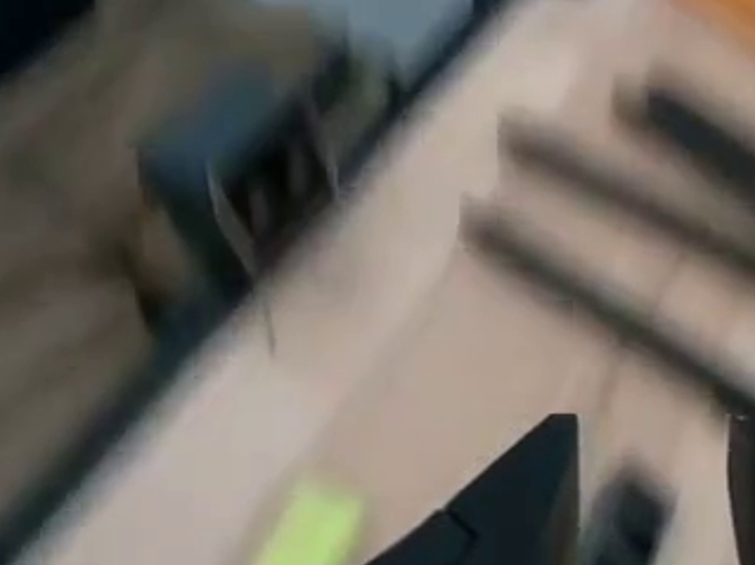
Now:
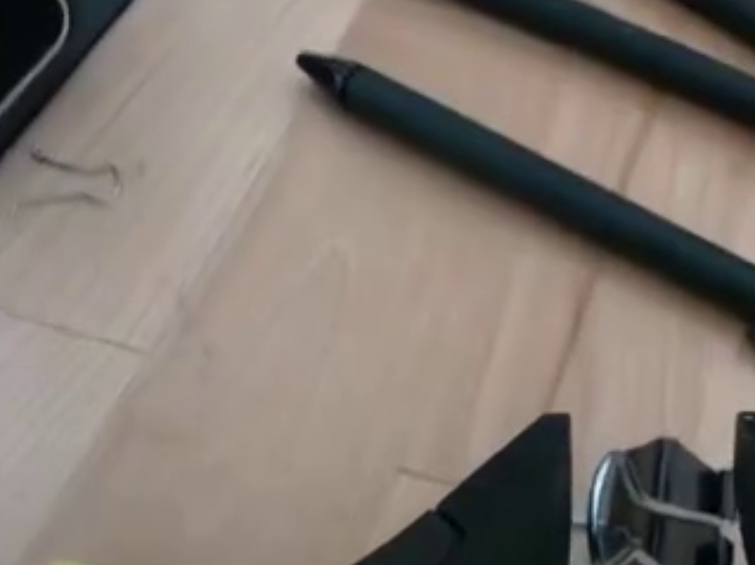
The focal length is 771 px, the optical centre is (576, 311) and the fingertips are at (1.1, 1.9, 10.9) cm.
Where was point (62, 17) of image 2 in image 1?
[326, 184]
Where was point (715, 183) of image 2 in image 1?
[719, 304]
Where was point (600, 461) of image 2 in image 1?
[610, 475]
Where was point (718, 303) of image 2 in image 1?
[702, 381]
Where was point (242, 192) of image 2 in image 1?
[419, 290]
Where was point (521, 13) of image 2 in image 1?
[604, 186]
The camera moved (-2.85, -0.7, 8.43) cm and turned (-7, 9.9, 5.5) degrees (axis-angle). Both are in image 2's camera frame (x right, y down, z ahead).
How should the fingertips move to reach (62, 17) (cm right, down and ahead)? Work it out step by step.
Match in image 1: (326, 184)
Lens distortion: small
Corrected for the turn = (326, 184) rotated by (7, -9.9, -5.5) degrees = (141, 105)
Parallax in y = 105 - 17 = 88 px
Pixels from centre = 105 - 311 = -206 px
Depth = (focal length * move down - pixels from centre * move ahead) / parallax = (771 * (-0.7) - (-206) * 8.43) / 88 = (-539.7 - (-1736.58)) / 88 = 1196.88 / 88 = 13.6 cm
Right of the camera ~ -9.2 cm
Down from the camera ~ -5.3 cm
Offset = (right, down, depth) - fingertips = (-9.2, -5.3, 13.6) - (1.1, 1.9, 10.9) = (-10.3, -7.2, 2.7) cm
Between the fingers? no
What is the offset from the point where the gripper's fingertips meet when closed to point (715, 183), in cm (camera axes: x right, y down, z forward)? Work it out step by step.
Match in image 1: (719, 304)
Lens distortion: small
Corrected for the turn = (719, 304) rotated by (7, -9.9, -5.5) degrees = (579, 203)
Parallax in x = 579 - 715 = -136 px
Pixels from centre = 579 - 576 = 3 px
Depth = (focal length * move right - pixels from centre * move ahead) / parallax = (771 * (-2.85) - 3 * 8.43) / (-136) = (-2197.35 - 25.29) / (-136) = -2222.64 / (-136) = 16.3 cm
Right of the camera = (x - centre x) * depth / focal length = (715 - 576) * 16.3 / 771 = 2.9 cm
Down from the camera = (y - centre y) * depth / focal length = (183 - 311) * 16.3 / 771 = -2.7 cm
Offset = (right, down, depth) - fingertips = (2.9, -2.7, 16.3) - (1.1, 1.9, 10.9) = (1.8, -4.6, 5.4) cm
Between the fingers? no
